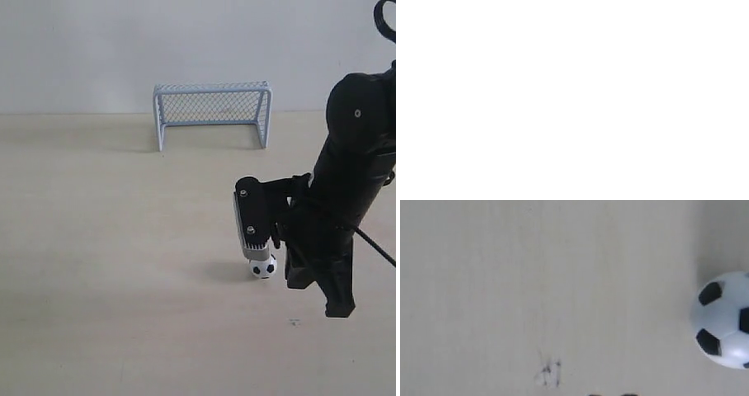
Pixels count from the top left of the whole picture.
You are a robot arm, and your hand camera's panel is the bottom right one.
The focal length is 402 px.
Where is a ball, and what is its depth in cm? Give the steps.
Pixel: (741, 320)
Edge pixels: (741, 272), (741, 368)
Apparent size = 368 − 272 = 96 px
Actual size ≈ 3.4 cm
Distance from the camera = focal length × actual size ÷ apparent size = 402 × 3.4 ÷ 96 = 14.2 cm
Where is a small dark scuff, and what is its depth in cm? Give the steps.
Pixel: (548, 373)
Edge pixels: (547, 386), (548, 359)
Apparent size = √((548 − 547)² + (386 − 359)²) = 27 px
Actual size ≈ 1.1 cm
Distance from the camera = focal length × actual size ÷ apparent size = 402 × 1.1 ÷ 27 = 16.4 cm
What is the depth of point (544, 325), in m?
0.165
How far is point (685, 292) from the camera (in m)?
0.166
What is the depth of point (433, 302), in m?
0.161
